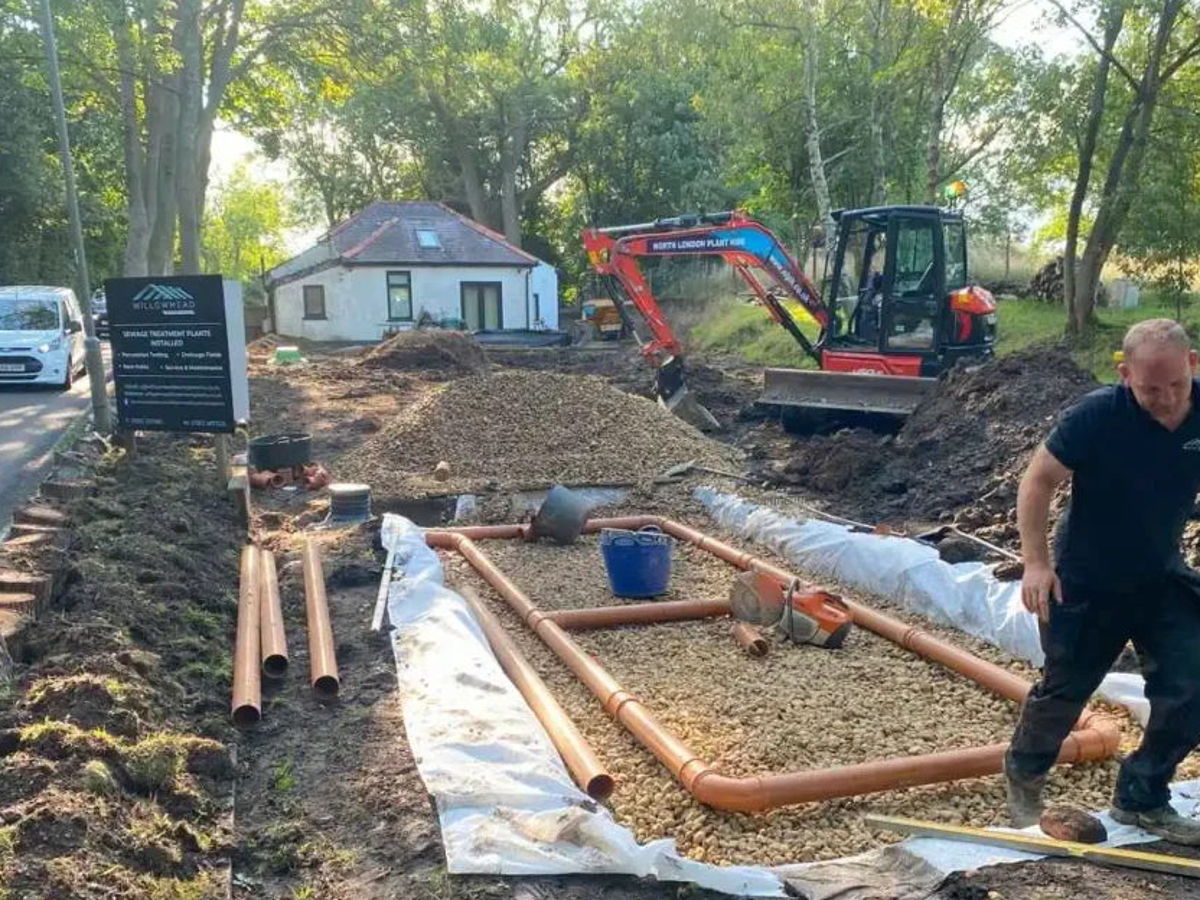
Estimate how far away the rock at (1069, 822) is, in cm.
412.5
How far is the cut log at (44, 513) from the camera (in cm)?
772.7
